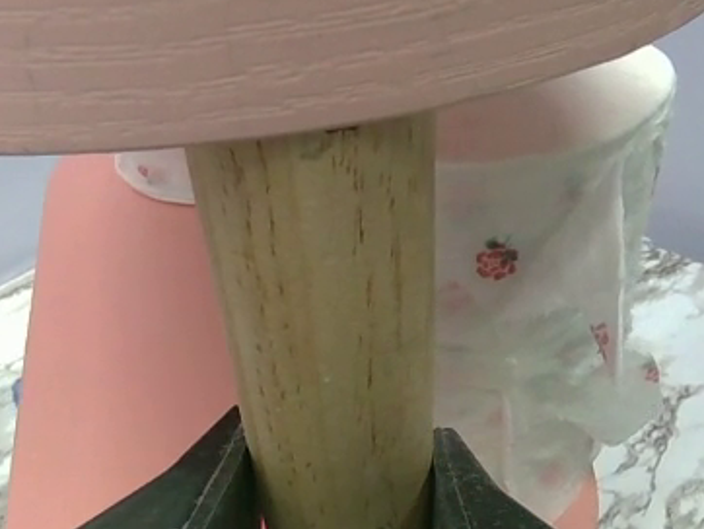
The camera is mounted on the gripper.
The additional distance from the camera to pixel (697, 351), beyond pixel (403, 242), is 17.9 inches.
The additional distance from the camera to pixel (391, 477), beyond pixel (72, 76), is 1.7 inches.
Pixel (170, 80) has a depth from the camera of 2.7 inches.
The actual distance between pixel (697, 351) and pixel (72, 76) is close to 22.2 inches.
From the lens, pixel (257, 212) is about 3.5 inches away.
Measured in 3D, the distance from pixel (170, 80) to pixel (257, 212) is 0.9 inches.
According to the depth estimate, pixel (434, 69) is 2.8 inches from the camera.
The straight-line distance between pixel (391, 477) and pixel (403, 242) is 1.5 inches.
